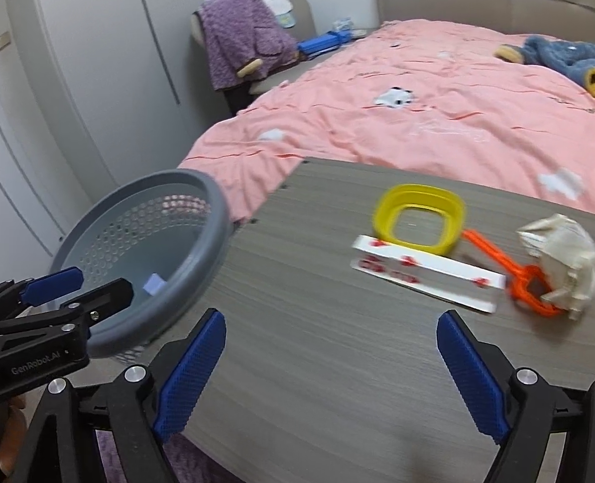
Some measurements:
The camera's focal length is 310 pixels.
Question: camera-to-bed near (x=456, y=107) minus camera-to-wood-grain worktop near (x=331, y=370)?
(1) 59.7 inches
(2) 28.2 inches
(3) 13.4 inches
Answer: (3) 13.4 inches

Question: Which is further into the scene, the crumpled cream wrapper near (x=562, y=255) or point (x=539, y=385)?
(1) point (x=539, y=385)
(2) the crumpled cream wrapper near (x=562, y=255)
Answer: (2) the crumpled cream wrapper near (x=562, y=255)

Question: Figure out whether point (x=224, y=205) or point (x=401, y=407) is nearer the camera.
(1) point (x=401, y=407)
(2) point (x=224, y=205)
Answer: (1) point (x=401, y=407)

